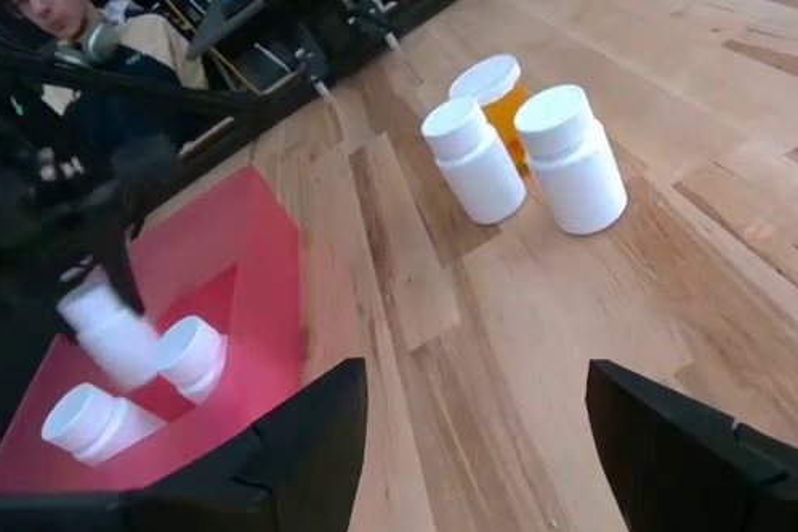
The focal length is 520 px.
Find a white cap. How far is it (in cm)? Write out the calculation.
Location: (484, 82)
Edges: (463, 97), (516, 62)
Apparent span = sqrt((516 - 463)^2 + (97 - 62)^2) = 64 px
Actual span: about 3.7 cm
Depth = focal length * actual span / apparent span = 520 * 3.7 / 64 = 30.1 cm
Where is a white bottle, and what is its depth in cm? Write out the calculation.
Location: (470, 154)
Edges: (443, 105), (504, 218)
Apparent span = sqrt((504 - 443)^2 + (218 - 105)^2) = 128 px
Actual span: about 7.7 cm
Depth = focal length * actual span / apparent span = 520 * 7.7 / 128 = 31.3 cm
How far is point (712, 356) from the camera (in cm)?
20.6
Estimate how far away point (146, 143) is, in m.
0.306
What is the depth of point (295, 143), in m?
0.611
